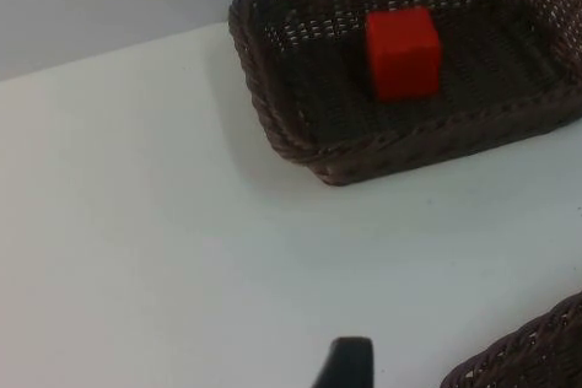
the red cube est. width: 55 millimetres
estimated depth of the red cube: 563 millimetres
